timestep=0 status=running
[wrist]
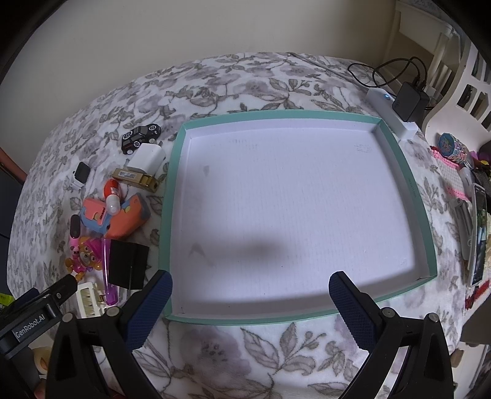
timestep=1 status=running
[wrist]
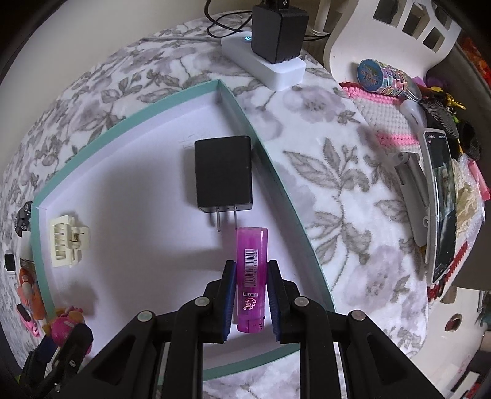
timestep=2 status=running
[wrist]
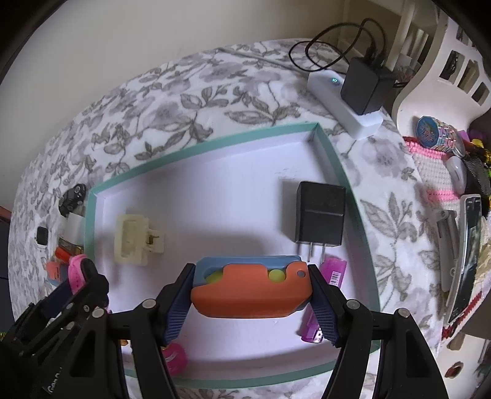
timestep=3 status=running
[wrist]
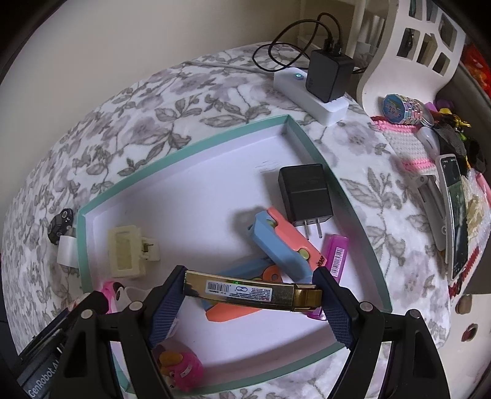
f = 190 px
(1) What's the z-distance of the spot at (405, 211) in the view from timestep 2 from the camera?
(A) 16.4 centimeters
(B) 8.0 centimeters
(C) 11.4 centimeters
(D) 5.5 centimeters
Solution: (A) 16.4 centimeters
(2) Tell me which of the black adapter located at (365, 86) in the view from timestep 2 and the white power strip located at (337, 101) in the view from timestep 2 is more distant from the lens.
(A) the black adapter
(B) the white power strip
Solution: (B) the white power strip
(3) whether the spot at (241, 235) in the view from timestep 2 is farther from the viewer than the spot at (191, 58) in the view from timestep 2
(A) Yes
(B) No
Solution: (B) No
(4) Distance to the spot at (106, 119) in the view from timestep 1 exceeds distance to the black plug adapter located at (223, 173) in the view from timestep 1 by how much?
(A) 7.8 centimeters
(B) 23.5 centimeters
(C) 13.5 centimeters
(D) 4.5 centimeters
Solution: (D) 4.5 centimeters
